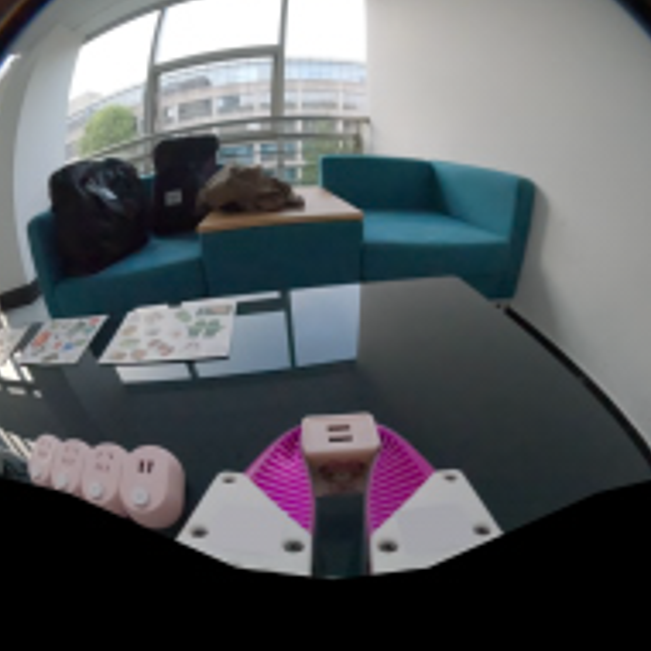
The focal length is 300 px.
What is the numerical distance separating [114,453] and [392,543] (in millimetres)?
240

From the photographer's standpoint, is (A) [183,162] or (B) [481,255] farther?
(A) [183,162]

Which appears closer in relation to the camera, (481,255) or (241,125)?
(481,255)

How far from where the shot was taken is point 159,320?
0.43 metres

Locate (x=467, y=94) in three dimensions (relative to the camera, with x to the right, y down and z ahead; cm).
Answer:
(69.3, -111.8, 99.8)

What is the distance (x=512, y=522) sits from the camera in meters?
0.16

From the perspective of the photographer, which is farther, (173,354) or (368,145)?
(368,145)

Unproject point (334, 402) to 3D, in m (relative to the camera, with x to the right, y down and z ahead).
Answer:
(0.008, 0.078, 0.298)

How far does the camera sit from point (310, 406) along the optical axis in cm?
29.5

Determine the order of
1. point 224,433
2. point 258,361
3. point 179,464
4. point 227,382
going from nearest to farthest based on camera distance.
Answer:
point 179,464 < point 224,433 < point 227,382 < point 258,361

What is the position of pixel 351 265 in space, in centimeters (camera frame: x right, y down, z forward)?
(7.3, -17.2, 84.7)

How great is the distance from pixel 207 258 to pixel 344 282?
1.302 feet

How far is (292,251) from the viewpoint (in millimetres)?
792

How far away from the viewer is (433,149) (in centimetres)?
144.8

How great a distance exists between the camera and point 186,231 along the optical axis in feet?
3.47

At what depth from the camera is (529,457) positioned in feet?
0.70

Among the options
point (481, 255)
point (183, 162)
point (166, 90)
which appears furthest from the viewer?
point (166, 90)

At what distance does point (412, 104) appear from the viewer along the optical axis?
150.8 centimetres

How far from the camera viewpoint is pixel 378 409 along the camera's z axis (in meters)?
0.29

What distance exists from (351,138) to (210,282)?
234.6 centimetres

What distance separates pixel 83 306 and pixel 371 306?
0.89m

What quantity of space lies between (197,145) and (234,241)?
65.8cm

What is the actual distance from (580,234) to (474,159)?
2.286ft
